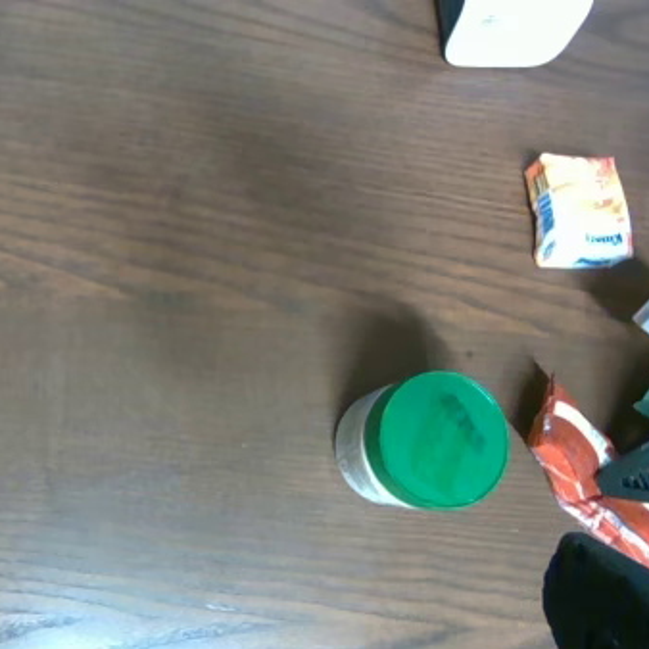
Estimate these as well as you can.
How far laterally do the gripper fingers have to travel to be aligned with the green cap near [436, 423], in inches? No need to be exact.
right: 3 in
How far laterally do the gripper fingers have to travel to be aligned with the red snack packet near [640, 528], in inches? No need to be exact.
right: 9 in
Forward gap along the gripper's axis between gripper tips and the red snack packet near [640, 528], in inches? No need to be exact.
9 in
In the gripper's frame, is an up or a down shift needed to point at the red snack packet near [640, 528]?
down
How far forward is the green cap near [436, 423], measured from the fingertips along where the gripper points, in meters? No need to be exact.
0.18 m
